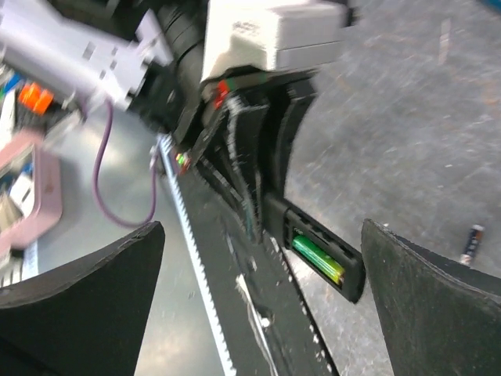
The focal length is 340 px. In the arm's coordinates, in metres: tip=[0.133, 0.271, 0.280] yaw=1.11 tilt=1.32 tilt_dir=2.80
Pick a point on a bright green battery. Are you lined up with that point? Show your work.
Bright green battery: pixel (304, 246)
Spot straight below the gripper: (313, 257)
Error right in the image ≈ -0.008 m
Error up in the image ≈ 0.009 m
Image right, in the arm's axes = (cos(yaw), sin(yaw)) = (cos(1.11), sin(1.11)) = (0.445, 0.896)
Image up, in the arm's axes = (-sin(yaw), cos(yaw)) = (-0.896, 0.445)
Move = error right · image right + error up · image up = -0.008 · (0.445, 0.896) + 0.009 · (-0.896, 0.445) = (-0.012, -0.003) m
New position = tip + move = (0.133, 0.271) + (-0.012, -0.003) = (0.121, 0.268) m
Length of the move = √((-0.012)² + (-0.003)²) = 0.012 m
Lined up (within 0.02 m)? 0.012 < 0.02, so yes
